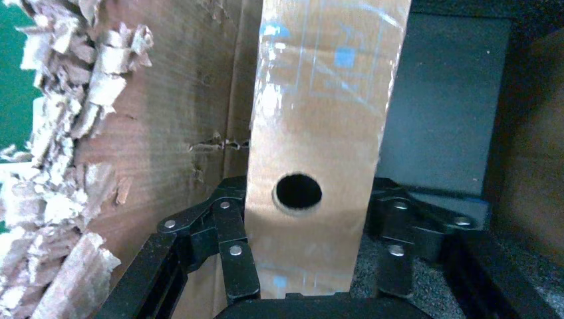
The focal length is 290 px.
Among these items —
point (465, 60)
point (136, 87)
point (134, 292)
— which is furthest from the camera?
point (465, 60)

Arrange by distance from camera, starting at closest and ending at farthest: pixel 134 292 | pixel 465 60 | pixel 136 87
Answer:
pixel 134 292 → pixel 136 87 → pixel 465 60

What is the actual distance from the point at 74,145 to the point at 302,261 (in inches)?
3.82

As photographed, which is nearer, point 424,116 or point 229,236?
point 229,236

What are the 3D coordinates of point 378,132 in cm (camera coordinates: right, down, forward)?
(3.8, -1.2, 11.4)

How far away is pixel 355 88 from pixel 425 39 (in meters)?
0.237

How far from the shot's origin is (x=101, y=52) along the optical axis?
97mm

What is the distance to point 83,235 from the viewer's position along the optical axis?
0.330 ft

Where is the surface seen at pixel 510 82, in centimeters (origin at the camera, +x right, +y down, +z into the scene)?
(23.3, -8.3, 29.3)

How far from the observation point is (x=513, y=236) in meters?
0.298

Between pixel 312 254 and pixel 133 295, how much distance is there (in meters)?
0.072

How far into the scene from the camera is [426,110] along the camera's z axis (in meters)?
0.301

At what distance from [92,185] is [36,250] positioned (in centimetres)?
2.5

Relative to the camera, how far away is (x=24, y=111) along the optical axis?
3.33 inches

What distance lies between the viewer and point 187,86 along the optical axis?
5.91 inches

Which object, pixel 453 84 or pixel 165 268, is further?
pixel 453 84

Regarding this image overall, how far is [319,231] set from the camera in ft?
0.409

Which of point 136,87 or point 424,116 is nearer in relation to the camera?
point 136,87

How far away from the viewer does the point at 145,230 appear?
0.132m

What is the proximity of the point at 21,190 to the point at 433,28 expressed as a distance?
340 mm

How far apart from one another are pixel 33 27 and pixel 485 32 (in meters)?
0.351

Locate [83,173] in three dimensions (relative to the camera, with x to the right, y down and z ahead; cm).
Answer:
(-6.7, 0.3, 9.7)

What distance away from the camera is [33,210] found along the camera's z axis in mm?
90
